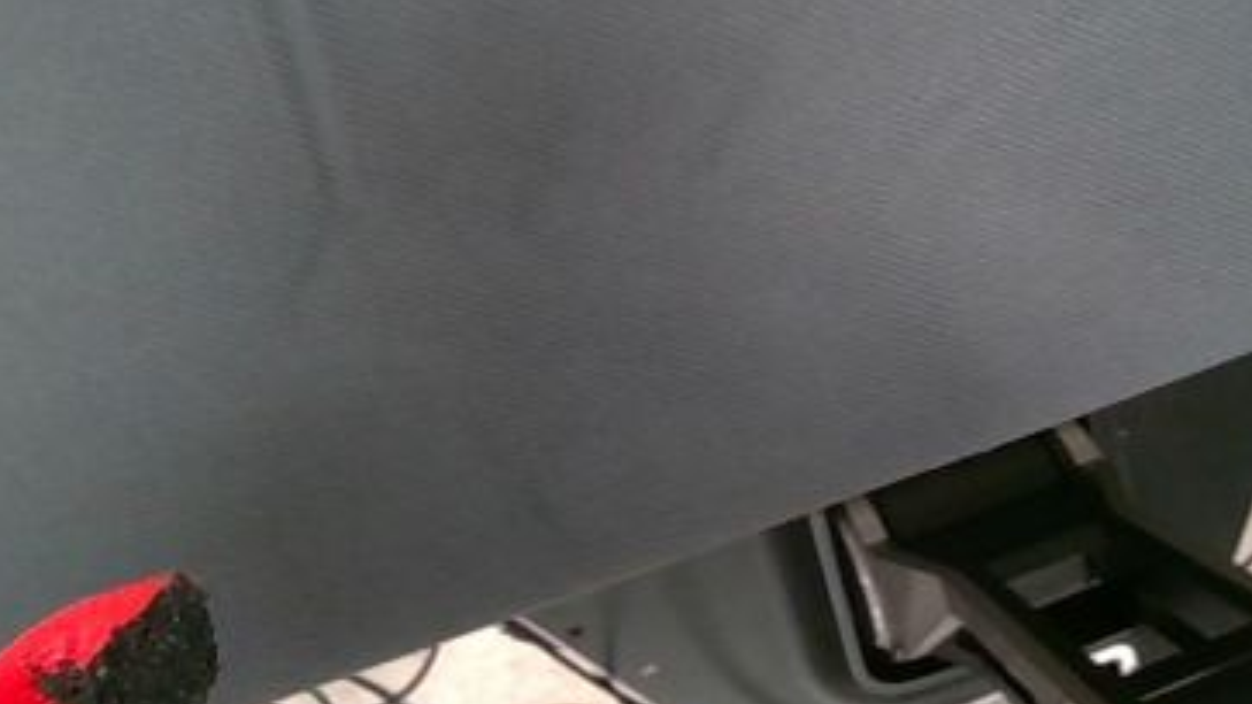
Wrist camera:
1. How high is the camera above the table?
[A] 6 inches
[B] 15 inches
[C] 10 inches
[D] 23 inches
[A] 6 inches
